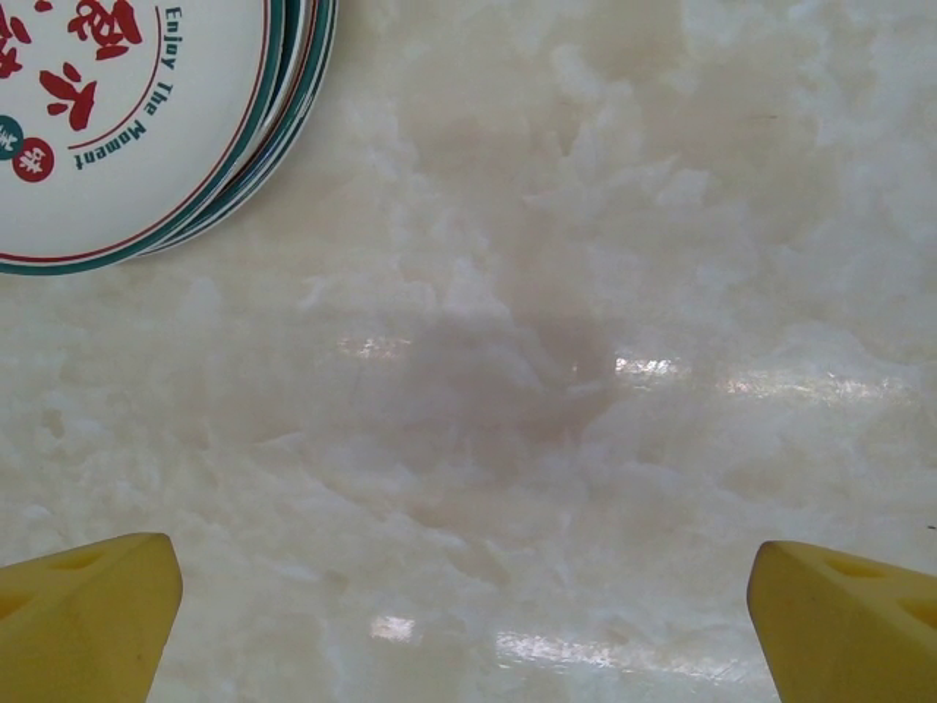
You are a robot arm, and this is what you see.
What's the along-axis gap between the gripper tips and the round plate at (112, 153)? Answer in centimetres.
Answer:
15.4
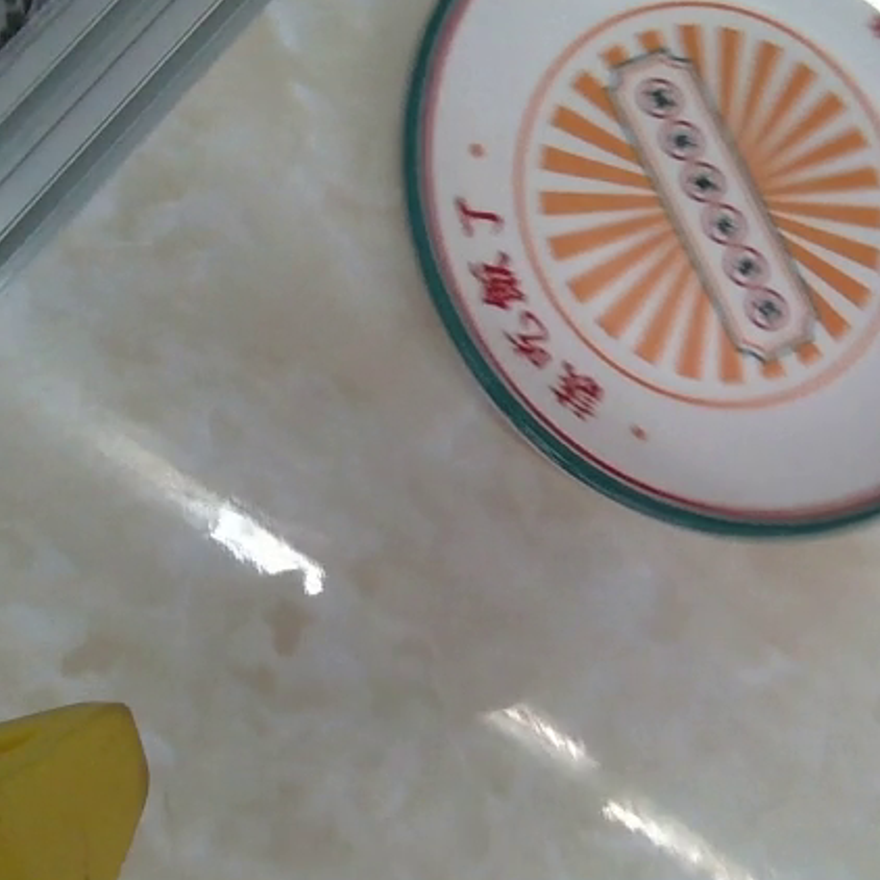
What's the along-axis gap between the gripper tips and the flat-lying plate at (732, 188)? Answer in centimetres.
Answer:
19.2
